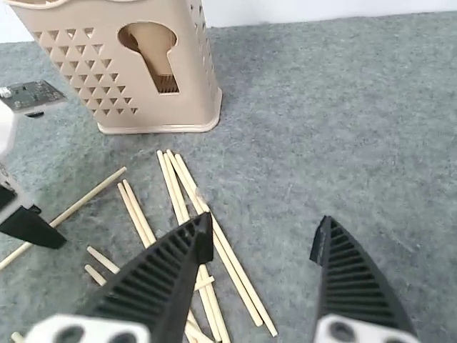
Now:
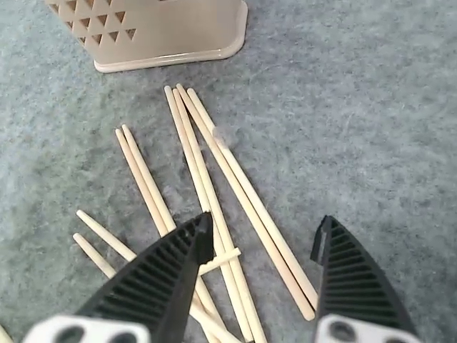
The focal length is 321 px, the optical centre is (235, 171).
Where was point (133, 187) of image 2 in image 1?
[132, 230]
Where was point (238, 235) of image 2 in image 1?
[212, 267]
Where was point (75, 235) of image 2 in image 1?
[86, 266]
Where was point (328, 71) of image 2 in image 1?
[279, 150]
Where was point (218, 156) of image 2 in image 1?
[198, 209]
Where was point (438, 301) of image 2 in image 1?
hidden
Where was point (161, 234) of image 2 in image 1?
hidden
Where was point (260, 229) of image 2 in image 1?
[227, 263]
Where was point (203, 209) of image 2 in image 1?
hidden
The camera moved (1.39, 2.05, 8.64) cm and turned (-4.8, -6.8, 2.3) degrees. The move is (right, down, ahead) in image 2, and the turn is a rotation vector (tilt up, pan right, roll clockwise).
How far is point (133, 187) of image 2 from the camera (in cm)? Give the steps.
Same point in image 1: (132, 230)
Lens distortion: small
With the camera's turn undone = (132, 230) rotated by (4.8, 6.8, -2.3) degrees = (175, 204)
Disparity in x = 175 − 133 = 42 px
Pixels from centre = 175 − 235 = -60 px
Depth = (focal length × move right − pixels from centre × move ahead) / disparity = (321 × 1.39 − (-60) × 8.64) / 42 = (446.19 − (-518.4)) / 42 = 964.59 / 42 = 23.0 cm
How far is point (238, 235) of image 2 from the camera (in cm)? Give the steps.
Same point in image 1: (212, 267)
Lens distortion: small
With the camera's turn undone = (212, 267) rotated by (4.8, 6.8, -2.3) degrees = (253, 238)
Disparity in x = 253 − 238 = 15 px
Pixels from centre = 253 − 235 = 18 px
Depth = (focal length × move right − pixels from centre × move ahead) / disparity = (321 × 1.39 − 18 × 8.64) / 15 = (446.19 − 155.52) / 15 = 290.67 / 15 = 19.4 cm
